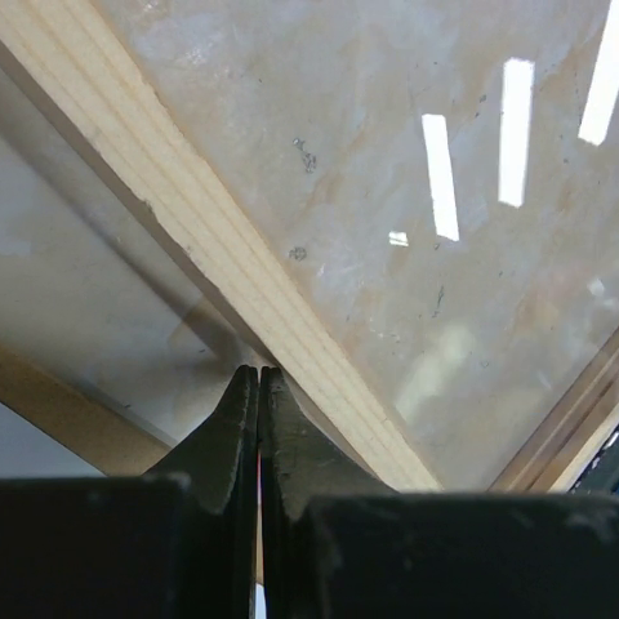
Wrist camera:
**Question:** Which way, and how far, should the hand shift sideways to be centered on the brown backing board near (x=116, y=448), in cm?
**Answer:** left: 3.6

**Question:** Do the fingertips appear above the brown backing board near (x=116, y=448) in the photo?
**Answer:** yes

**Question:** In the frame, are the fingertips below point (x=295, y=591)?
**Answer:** no

